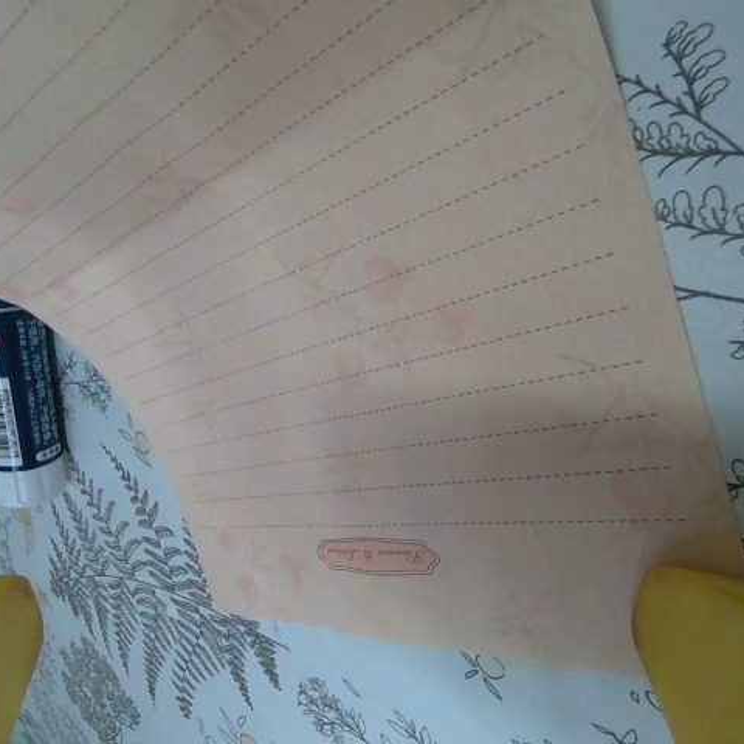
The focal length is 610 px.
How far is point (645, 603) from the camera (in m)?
0.093
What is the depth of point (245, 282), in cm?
14.0
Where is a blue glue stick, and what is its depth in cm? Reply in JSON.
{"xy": [13, 355], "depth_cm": 20.2}
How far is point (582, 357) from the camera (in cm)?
9.2
